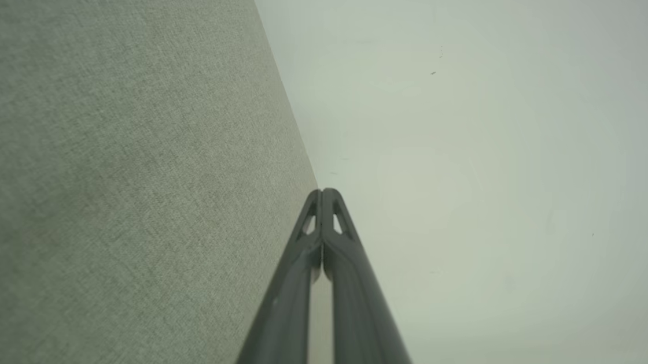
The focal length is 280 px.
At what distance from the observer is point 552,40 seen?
422mm

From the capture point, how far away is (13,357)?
0.098m

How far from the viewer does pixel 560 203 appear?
53.3 centimetres

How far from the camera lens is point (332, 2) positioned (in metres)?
0.440

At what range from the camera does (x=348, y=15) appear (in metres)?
0.445

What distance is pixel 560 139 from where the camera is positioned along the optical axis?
0.484 m

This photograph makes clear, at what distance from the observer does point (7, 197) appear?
110mm

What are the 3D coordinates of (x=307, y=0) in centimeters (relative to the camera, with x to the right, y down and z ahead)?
(-2.6, -28.6, 44.4)

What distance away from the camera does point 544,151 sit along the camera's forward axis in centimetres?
49.7

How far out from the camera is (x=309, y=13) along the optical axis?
17.77 inches
